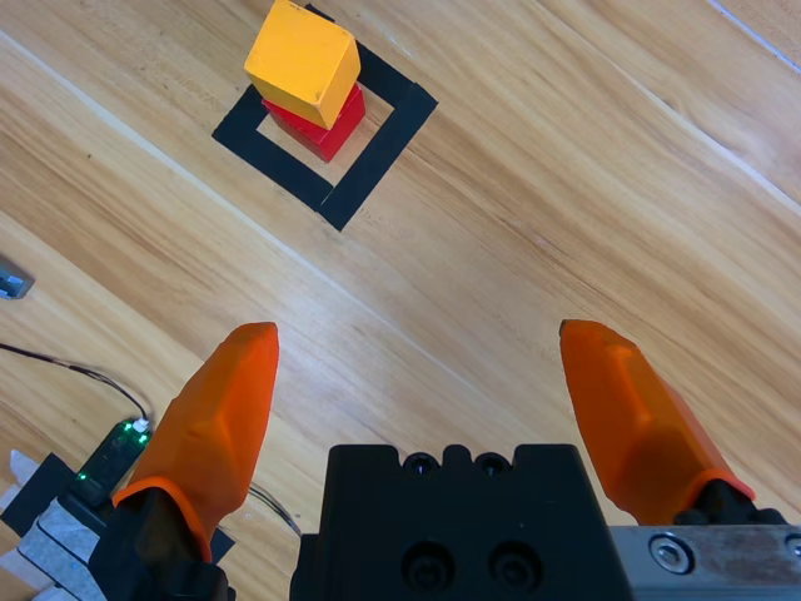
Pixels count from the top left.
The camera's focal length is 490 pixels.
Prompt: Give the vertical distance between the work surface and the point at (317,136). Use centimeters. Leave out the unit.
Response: 3.8

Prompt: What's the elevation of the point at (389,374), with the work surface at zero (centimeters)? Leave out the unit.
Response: 0.0

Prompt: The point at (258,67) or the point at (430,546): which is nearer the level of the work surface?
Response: point at (258,67)

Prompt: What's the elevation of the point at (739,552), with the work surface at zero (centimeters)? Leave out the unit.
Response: 24.3

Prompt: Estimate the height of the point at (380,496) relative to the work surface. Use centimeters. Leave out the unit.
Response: 24.1

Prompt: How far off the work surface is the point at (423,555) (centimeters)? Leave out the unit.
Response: 24.7

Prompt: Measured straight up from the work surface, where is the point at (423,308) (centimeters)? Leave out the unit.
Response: 0.0

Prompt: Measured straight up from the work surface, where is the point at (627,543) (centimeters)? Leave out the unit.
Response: 24.2

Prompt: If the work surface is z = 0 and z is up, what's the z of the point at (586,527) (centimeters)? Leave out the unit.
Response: 24.6

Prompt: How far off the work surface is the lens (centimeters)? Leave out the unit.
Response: 31.4

